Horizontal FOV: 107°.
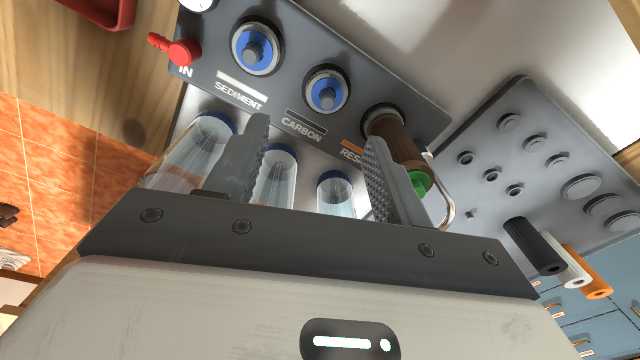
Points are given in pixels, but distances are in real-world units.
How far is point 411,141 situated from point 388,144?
0.023 metres

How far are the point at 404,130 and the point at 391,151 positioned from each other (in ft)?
0.147

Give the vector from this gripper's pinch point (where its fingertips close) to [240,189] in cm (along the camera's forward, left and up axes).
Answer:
(-6.3, 2.8, -3.0)

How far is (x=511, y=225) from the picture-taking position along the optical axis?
45.8cm

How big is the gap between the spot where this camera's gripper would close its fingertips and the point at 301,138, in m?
0.173

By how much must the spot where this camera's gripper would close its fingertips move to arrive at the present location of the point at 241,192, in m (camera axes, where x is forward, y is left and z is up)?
(-0.064, 0.027, -0.031)

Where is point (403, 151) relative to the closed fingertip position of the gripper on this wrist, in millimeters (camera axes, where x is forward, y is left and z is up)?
(67, -78, 0)

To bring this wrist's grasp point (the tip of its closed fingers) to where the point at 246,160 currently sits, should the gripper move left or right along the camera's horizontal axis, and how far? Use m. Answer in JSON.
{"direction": "left", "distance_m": 0.030}

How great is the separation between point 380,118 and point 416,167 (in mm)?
97

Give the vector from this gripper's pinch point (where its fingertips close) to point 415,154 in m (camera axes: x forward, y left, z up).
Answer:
(0.064, -0.088, -0.003)

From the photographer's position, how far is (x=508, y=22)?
26.5 centimetres

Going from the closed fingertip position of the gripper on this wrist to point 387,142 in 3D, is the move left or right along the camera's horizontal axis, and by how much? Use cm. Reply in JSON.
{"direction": "right", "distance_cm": 6.9}

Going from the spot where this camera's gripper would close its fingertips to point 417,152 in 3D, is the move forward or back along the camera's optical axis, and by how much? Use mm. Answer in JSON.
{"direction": "forward", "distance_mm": 70}

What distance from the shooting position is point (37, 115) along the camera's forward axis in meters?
1.208

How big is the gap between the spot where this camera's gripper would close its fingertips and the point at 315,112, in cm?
15.7

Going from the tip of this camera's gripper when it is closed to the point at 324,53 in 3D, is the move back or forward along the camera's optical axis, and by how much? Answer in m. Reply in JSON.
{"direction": "forward", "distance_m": 0.104}

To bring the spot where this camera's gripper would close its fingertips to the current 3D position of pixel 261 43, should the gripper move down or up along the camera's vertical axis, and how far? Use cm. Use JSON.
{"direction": "up", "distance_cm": 10.7}

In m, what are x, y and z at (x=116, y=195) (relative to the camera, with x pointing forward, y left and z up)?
(1.555, 1.333, -0.102)

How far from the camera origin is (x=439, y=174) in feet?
1.290

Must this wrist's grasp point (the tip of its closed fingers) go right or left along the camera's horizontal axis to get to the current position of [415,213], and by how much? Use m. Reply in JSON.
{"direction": "right", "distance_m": 0.041}
